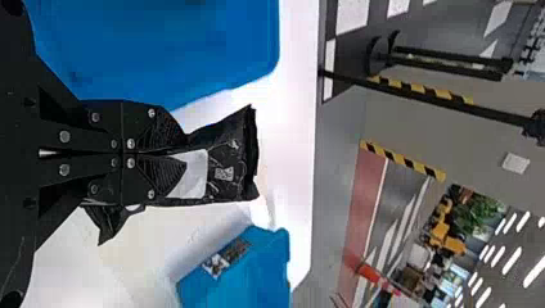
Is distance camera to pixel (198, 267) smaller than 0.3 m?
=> no
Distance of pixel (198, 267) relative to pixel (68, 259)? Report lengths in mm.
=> Best guess: 215 mm.
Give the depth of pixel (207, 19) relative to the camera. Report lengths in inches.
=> Around 13.2 in.
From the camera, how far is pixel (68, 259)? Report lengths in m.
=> About 0.322 m.
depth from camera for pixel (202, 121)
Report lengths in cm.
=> Looks like 38.7 cm.
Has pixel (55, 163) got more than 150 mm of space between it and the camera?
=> no
